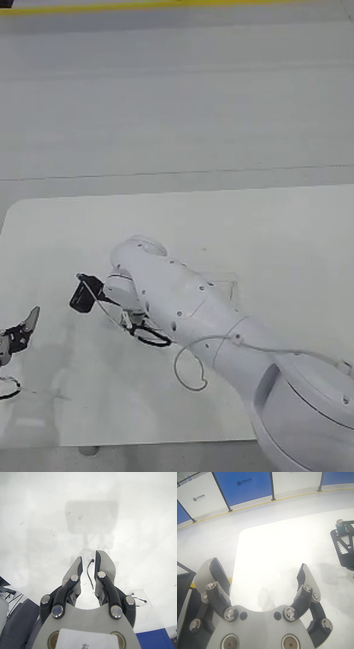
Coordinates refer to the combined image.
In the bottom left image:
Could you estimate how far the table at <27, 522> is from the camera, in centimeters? The camera is 10.8 centimeters from the table at <27, 522>.
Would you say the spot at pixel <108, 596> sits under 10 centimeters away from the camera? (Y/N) Y
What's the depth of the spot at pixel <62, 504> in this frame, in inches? Estimated at 3.8 inches.
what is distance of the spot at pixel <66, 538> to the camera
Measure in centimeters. Looks like 12.3 centimeters.
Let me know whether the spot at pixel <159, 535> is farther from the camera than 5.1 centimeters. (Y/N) Y
